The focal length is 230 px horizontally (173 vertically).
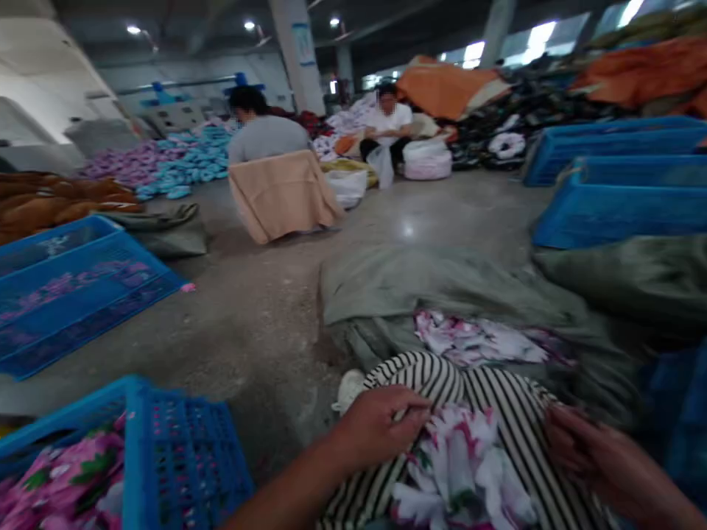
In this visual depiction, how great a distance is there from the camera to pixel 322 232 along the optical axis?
1.526 metres

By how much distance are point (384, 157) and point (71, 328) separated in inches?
100.29

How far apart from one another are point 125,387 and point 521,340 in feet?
3.131

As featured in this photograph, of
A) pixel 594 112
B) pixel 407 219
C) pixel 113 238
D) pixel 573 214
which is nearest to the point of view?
pixel 113 238

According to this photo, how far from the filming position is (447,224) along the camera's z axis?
155.6 cm

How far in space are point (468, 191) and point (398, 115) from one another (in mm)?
1136

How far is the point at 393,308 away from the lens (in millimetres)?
736

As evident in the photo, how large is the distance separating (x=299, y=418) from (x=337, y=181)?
175.8 cm

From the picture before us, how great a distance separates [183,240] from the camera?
136.5cm

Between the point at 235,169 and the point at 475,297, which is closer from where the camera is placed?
the point at 475,297

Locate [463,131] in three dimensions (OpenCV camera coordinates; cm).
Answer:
(109.9, -181.0, 236.7)

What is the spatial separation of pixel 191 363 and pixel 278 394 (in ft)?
1.359

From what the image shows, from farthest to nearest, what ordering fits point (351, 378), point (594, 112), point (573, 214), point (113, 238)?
1. point (594, 112)
2. point (573, 214)
3. point (113, 238)
4. point (351, 378)

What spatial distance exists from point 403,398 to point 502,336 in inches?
22.31

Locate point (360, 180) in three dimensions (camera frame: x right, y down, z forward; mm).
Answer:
(46, -927, 1833)

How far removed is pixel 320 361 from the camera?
828mm

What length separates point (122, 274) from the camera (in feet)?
3.178

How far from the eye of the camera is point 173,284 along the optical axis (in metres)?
1.160

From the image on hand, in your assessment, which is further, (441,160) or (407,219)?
(441,160)

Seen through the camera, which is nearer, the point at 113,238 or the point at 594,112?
the point at 113,238

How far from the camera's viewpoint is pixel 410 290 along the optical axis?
2.520ft

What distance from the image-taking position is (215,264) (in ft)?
4.503

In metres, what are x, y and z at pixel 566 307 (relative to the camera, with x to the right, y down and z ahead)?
(0.621, 0.163, 0.756)
